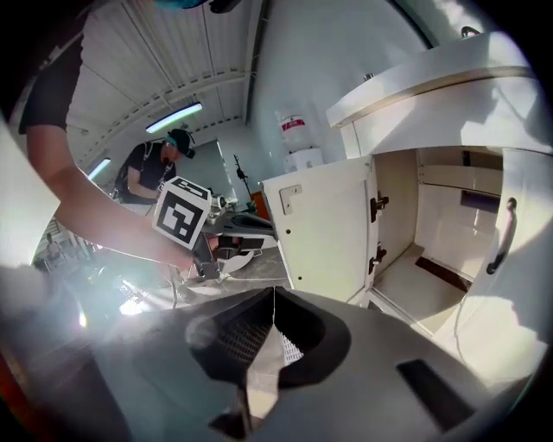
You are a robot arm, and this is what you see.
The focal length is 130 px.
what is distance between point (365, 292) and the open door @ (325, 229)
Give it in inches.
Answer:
around 14.1 in
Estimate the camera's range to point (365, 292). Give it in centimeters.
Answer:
around 38.0 cm
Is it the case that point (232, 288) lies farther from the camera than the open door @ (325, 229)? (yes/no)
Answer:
yes
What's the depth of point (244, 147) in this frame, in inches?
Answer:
around 129.9 in
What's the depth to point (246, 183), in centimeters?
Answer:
around 351.8 cm
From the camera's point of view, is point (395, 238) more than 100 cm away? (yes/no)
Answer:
no
